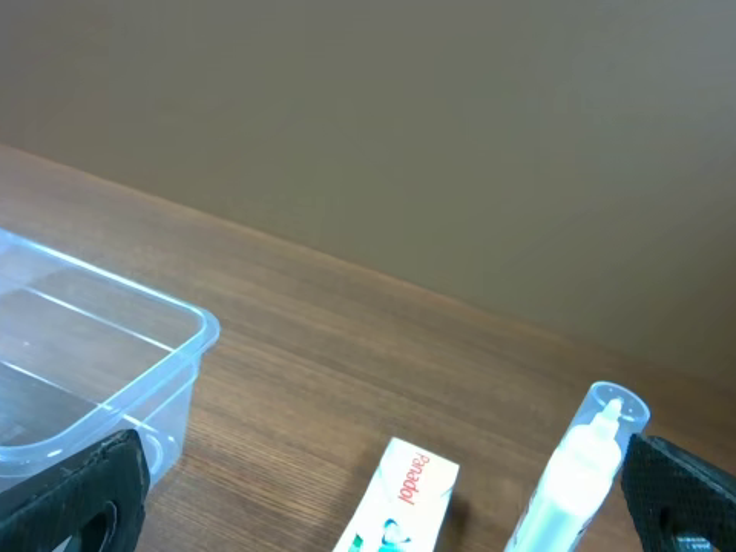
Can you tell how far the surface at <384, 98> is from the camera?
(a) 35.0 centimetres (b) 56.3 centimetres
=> b
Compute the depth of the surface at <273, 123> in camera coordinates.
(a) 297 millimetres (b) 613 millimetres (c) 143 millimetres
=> b
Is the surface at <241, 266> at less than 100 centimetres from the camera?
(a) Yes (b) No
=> a
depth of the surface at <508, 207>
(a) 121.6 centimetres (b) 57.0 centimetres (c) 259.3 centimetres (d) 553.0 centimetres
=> b
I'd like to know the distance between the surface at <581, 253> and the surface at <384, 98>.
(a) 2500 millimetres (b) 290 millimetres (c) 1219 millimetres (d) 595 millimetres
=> b
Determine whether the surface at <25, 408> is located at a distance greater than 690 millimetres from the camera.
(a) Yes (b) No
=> b
